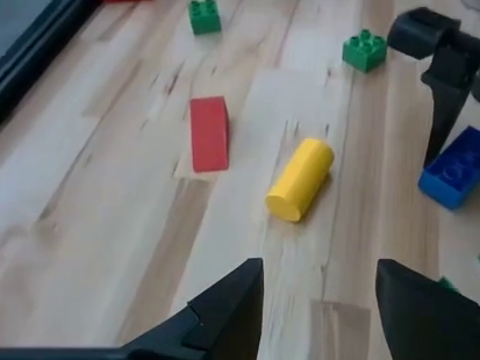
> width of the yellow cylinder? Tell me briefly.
Somewhere near 1.2 in.
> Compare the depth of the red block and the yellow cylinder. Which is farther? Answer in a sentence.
The red block sits farther back.
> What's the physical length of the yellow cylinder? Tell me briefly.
close to 2.7 in
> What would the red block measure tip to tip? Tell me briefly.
2.6 in.
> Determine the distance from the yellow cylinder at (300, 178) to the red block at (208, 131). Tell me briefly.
Best guess: 3.9 in.
